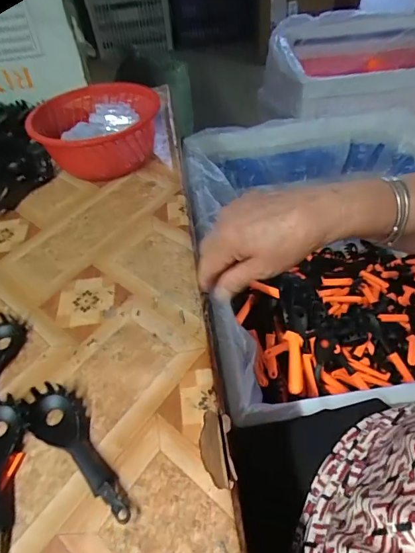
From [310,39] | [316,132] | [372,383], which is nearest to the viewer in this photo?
[372,383]

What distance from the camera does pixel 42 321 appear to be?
1.284ft

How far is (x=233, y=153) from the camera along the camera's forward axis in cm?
111.7

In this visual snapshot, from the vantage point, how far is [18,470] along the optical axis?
29.5 cm

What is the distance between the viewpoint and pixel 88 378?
1.125 ft

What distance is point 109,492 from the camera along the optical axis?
10.55 inches

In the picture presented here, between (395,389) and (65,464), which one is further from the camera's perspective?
(395,389)

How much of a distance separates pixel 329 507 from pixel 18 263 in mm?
406

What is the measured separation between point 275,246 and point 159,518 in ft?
0.704

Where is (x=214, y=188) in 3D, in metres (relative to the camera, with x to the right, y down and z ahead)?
(0.017, -0.207, 0.925)

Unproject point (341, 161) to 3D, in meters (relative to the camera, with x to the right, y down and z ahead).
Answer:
(0.383, -0.327, 1.120)

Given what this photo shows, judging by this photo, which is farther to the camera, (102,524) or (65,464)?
(65,464)

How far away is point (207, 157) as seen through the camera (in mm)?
1081

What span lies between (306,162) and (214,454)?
989mm

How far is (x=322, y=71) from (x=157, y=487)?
2312 millimetres

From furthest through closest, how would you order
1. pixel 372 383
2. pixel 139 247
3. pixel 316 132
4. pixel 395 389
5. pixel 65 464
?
1. pixel 316 132
2. pixel 372 383
3. pixel 395 389
4. pixel 139 247
5. pixel 65 464

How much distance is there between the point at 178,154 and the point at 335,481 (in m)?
0.469

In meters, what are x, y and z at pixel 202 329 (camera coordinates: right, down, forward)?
(-0.004, 0.050, 0.372)

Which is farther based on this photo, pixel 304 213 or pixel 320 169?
pixel 320 169

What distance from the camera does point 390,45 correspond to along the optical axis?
6.797 ft

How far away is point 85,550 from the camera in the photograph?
0.842 ft

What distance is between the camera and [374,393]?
54.3 cm

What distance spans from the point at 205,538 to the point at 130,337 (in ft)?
0.572
